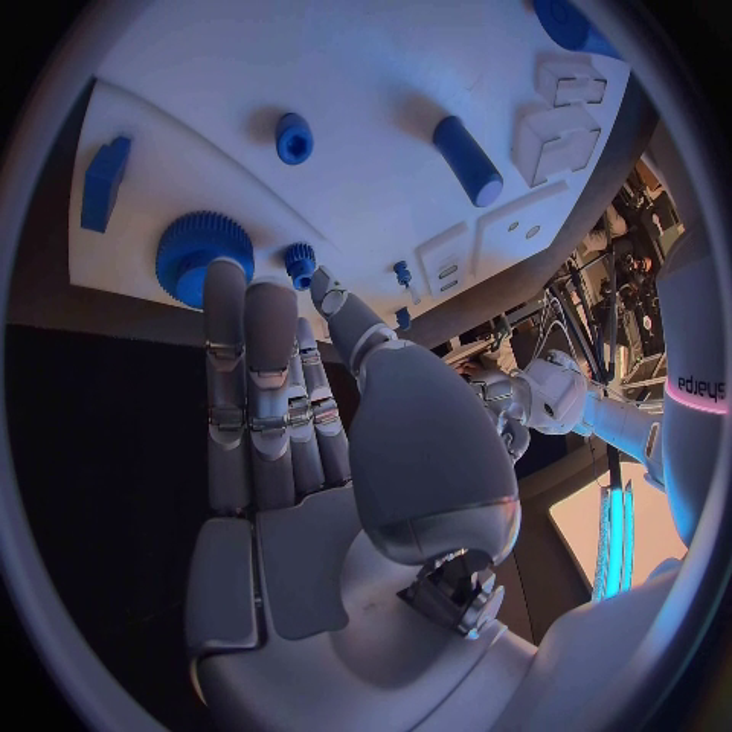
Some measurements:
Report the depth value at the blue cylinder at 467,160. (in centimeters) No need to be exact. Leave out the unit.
6
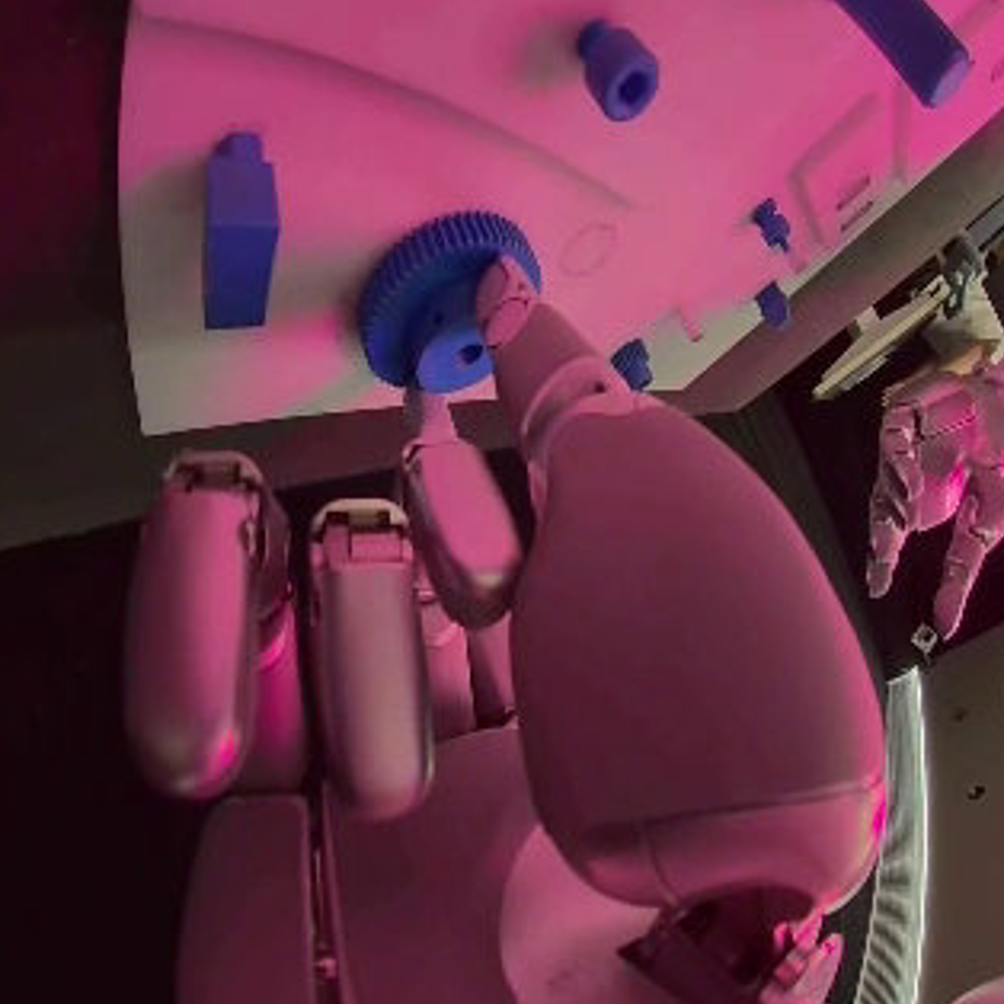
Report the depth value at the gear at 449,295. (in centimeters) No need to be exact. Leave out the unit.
11
